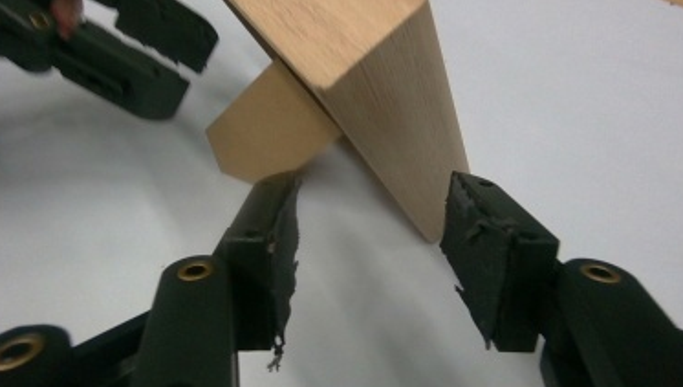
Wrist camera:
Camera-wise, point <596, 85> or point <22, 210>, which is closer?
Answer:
point <22, 210>
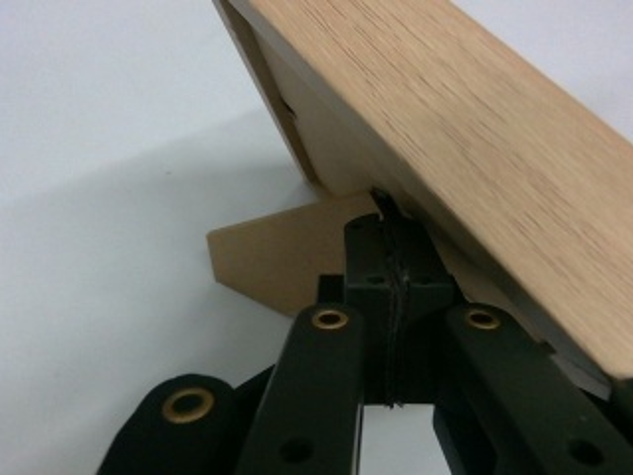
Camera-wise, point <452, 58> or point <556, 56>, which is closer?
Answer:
point <452, 58>
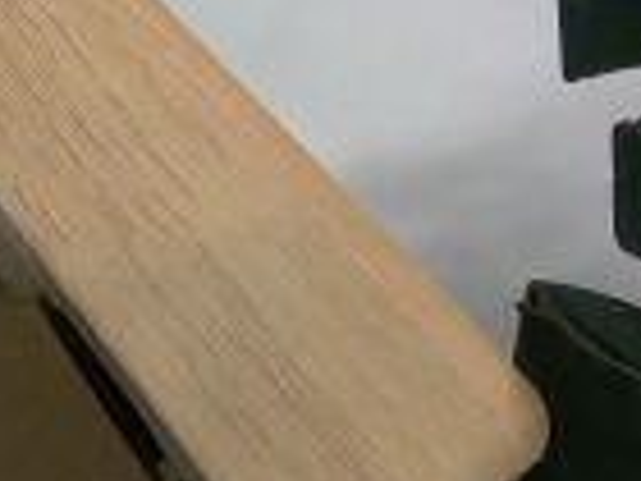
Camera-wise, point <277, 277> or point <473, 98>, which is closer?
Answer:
point <277, 277>
